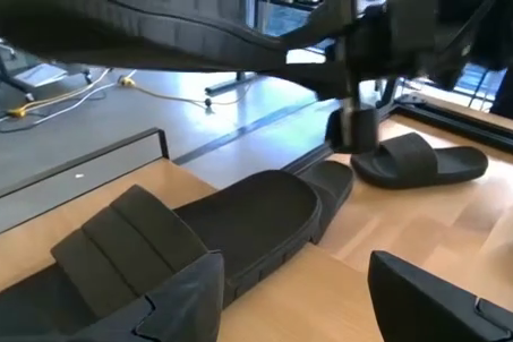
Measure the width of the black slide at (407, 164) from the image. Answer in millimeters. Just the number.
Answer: 91
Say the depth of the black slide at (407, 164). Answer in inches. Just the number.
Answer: 22.9
